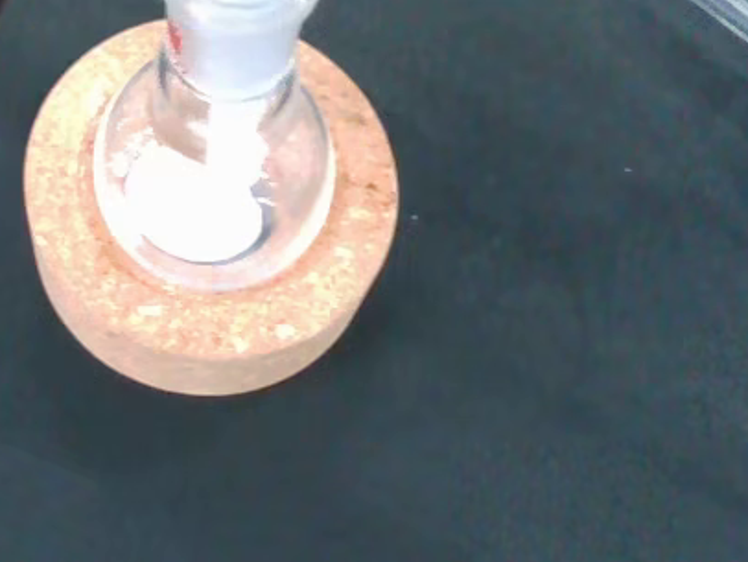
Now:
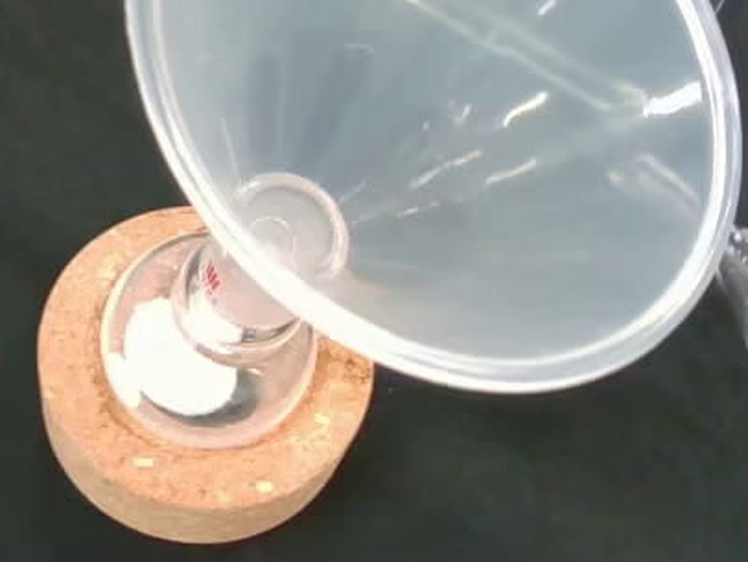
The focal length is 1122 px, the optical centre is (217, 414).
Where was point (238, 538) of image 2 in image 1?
[257, 388]
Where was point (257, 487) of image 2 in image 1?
[276, 331]
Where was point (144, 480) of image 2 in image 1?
[152, 329]
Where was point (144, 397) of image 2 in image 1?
[146, 240]
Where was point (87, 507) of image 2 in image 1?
[89, 359]
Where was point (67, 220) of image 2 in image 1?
[45, 44]
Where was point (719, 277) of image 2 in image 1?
out of view
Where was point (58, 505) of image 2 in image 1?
[59, 363]
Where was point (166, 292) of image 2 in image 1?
[164, 116]
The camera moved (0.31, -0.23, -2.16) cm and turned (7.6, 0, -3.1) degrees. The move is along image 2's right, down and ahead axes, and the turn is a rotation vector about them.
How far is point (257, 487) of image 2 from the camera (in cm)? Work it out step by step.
In image 1: (276, 331)
Lens distortion: small
Corrected for the turn = (276, 331) rotated by (-7.6, 0, 3.1) degrees = (276, 483)
Parallax in x = 276 − 257 = 19 px
Pixels from centre = 276 − 217 = 59 px
Depth = (focal length × move right − pixels from centre × move ahead) ÷ parallax = (1122 × 0.31 − 59 × (-2.16)) ÷ 19 = (347.82 − (-127.44)) ÷ 19 = 475.26 ÷ 19 = 25.0 cm
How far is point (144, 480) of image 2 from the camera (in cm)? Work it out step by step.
In image 1: (152, 329)
Lens distortion: small
Corrected for the turn = (152, 329) rotated by (-7.6, 0, 3.1) degrees = (153, 475)
Parallax in x = 153 − 144 = 9 px, too small to triangulate
Depth ≈ 24.7 cm
